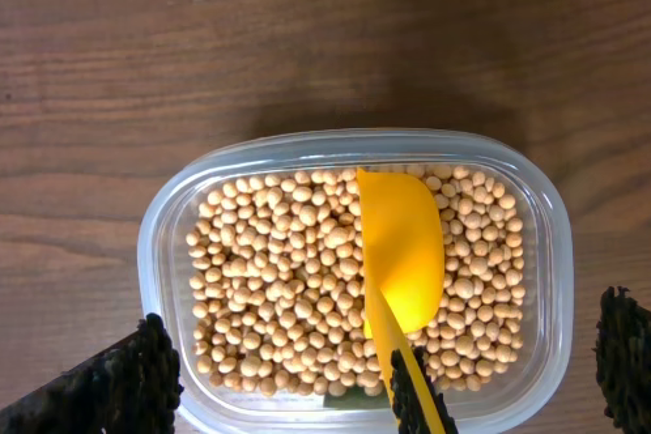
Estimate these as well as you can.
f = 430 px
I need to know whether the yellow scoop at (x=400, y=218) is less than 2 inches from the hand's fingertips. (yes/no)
No.
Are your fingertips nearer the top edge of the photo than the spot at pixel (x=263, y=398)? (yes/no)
Yes.
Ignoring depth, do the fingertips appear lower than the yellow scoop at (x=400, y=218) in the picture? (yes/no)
Yes.
